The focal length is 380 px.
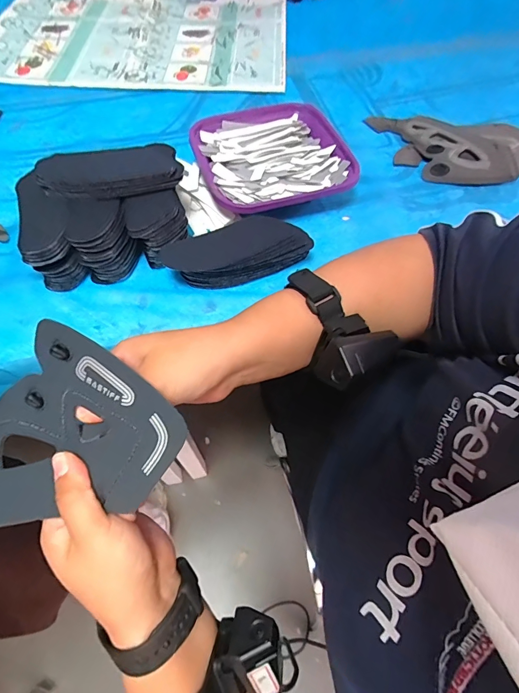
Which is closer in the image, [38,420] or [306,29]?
[38,420]

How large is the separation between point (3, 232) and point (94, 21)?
590mm

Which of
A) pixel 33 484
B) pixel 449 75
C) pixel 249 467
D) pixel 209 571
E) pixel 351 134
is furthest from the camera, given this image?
pixel 249 467

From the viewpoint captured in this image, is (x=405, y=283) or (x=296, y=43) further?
(x=296, y=43)

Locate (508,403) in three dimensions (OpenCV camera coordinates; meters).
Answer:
(0.173, 0.040, 0.266)

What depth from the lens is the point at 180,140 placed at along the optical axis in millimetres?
574

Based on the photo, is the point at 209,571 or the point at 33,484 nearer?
the point at 33,484

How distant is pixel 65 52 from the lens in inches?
27.26

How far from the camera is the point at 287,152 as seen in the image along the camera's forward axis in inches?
20.10

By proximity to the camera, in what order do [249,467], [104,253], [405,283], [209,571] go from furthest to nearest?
1. [249,467]
2. [209,571]
3. [104,253]
4. [405,283]

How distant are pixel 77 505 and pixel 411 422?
266 mm

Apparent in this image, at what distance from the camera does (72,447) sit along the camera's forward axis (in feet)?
0.800

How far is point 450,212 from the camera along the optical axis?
494 mm

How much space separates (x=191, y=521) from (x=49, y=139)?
2.918 feet

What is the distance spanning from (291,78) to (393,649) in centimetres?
77.4

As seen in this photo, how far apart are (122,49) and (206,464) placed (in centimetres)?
93.8

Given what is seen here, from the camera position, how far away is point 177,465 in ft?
3.382

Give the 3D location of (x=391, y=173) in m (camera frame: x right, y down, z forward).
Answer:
(0.182, -0.239, 0.530)

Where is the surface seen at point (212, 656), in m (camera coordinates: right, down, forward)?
(-0.031, 0.207, 0.253)

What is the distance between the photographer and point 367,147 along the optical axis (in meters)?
0.554

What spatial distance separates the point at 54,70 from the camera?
2.167ft

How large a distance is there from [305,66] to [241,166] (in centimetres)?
34.4

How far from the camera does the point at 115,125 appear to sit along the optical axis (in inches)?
23.13
